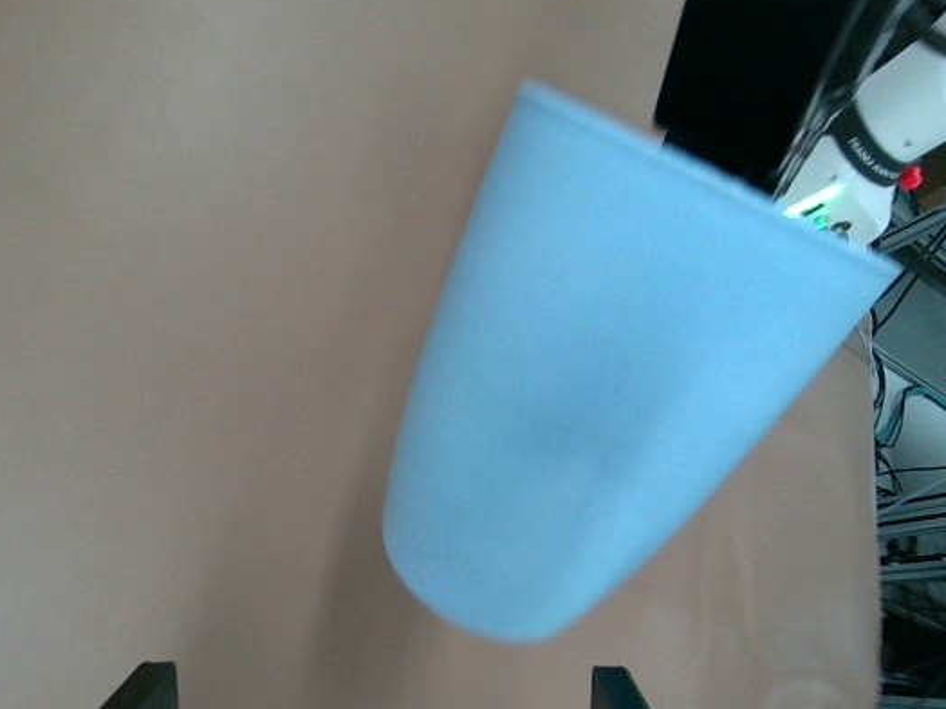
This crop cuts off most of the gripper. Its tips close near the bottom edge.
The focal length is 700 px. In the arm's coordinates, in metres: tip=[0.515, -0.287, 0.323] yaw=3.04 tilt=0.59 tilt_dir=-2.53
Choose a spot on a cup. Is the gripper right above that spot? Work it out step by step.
Cup: pixel (616, 372)
Where the gripper would land: (189, 641)
Offset right in the image ≈ 0.063 m
Offset up in the image ≈ 0.080 m
Image right, in the arm's axes = (cos(yaw), sin(yaw)) = (cos(3.04), sin(3.04)) = (-0.995, 0.101)
Image up, in the arm's axes = (-sin(yaw), cos(yaw)) = (-0.101, -0.995)
Move = offset right × image right + offset up × image up = 0.063 × (-0.995, 0.101) + 0.080 × (-0.101, -0.995) = (-0.071, -0.073) m
Goal = tip + move = (0.515, -0.287) + (-0.071, -0.073) = (0.444, -0.360) m
Distance to move = √((-0.071)² + (-0.073)²) = 0.102 m
Lined up (within 0.02 m)? 0.102 ≥ 0.02, so no
